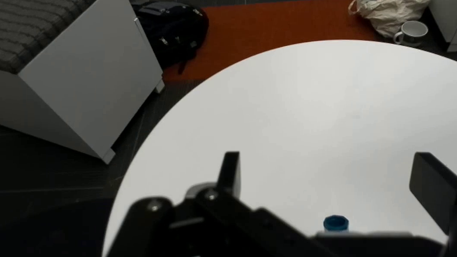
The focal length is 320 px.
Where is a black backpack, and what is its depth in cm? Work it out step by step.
Location: (171, 30)
Edges: (165, 1), (192, 58)
Size in the image = sqrt((192 - 165)^2 + (58 - 1)^2) = 63 px
Actual size ≈ 30.0 cm
Distance = focal length * actual size / size in the image = 320 * 30.0 / 63 = 152.4 cm
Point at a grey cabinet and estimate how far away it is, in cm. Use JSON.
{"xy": [89, 82], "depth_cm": 107.6}
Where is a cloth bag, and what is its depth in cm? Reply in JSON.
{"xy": [390, 4], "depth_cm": 155.5}
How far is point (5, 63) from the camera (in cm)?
83.0
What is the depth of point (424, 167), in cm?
14.6
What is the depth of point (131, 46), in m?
1.228
